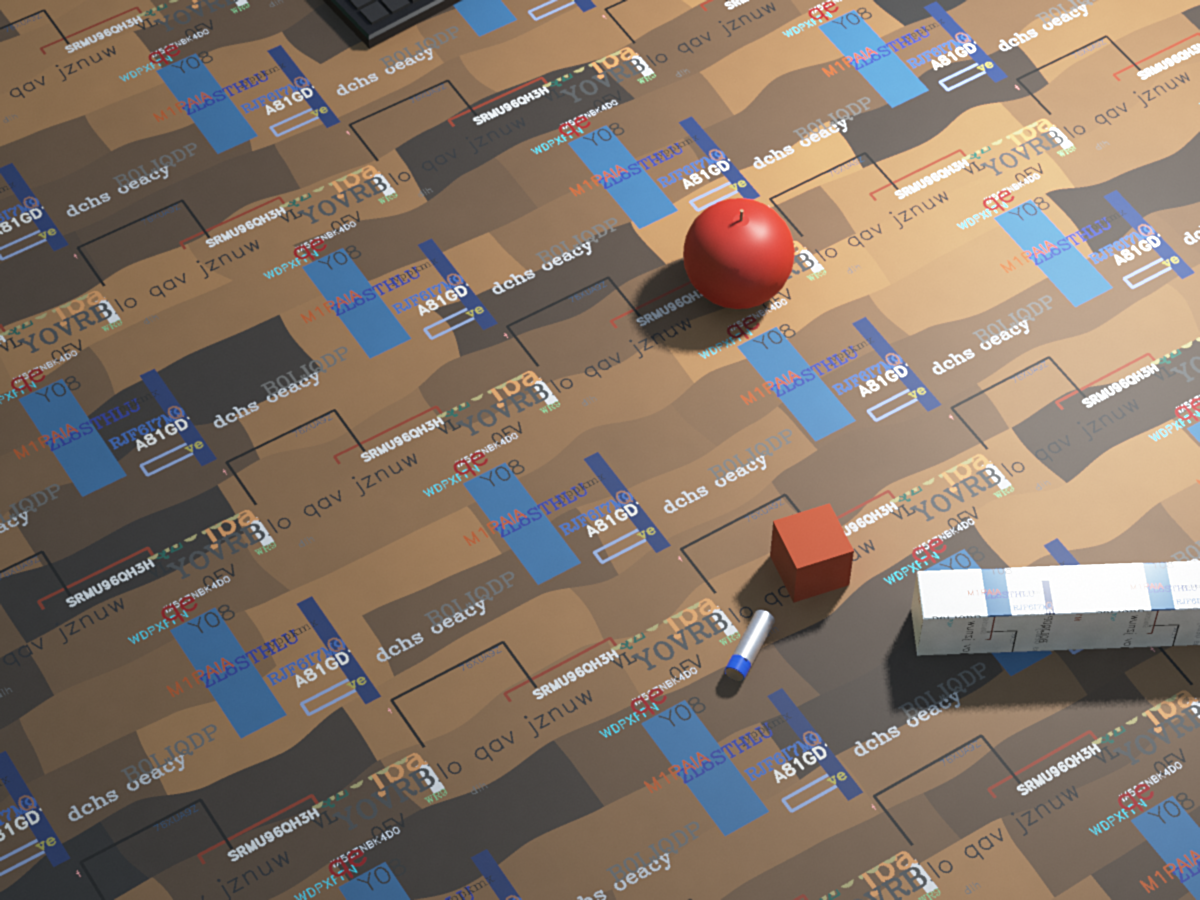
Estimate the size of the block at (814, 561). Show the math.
True size: about 5.6 cm
Endpoints: (799, 513), (824, 592)
Size in the image = sqrt((824 - 799)^2 + (592 - 513)^2) = 83 px
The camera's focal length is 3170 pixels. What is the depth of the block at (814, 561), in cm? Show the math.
Depth = focal length * true size / size in the image = 3170 * 5.6 / 83 = 213.9 cm
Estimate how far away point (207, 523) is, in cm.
214.2
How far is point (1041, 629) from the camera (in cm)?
206.7
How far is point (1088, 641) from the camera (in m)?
2.081
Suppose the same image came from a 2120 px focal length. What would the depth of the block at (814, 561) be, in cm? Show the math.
Depth = focal length * true size / size in the image = 2120 * 5.6 / 83 = 143.0 cm
